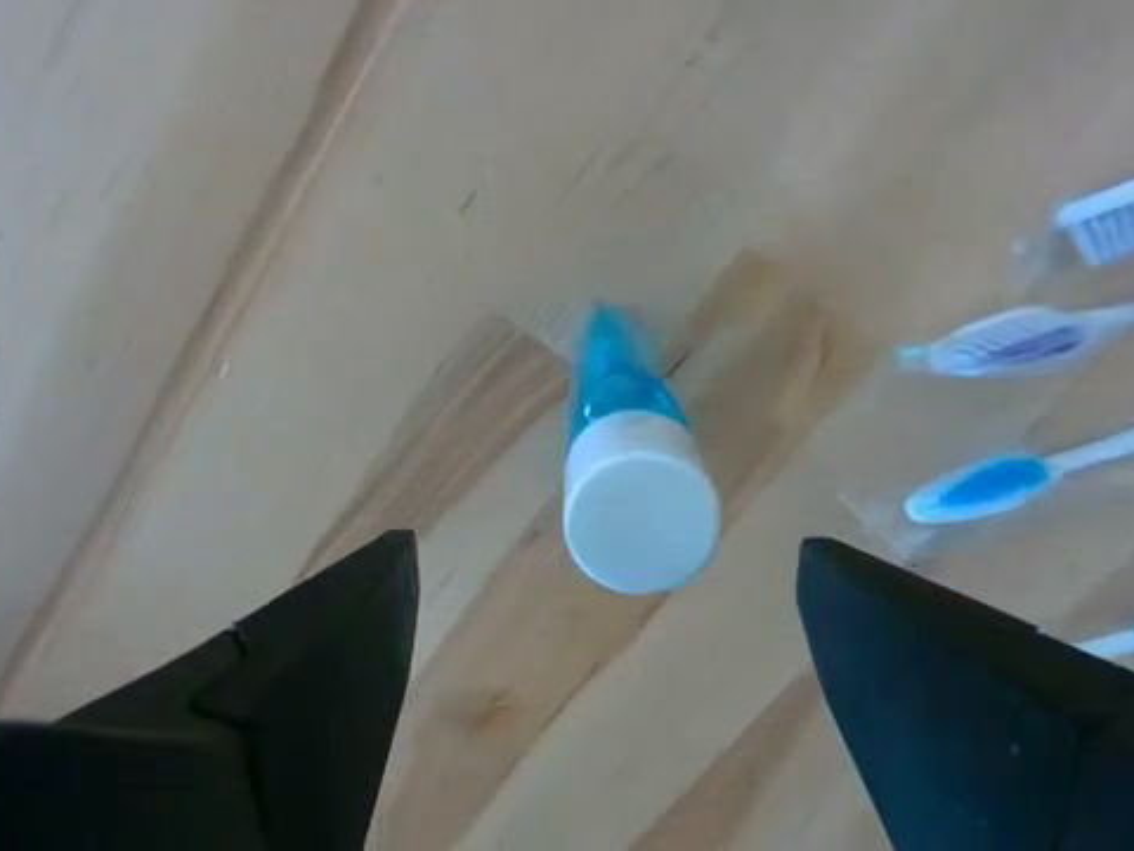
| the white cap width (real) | 0.021 m |
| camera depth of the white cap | 0.107 m |
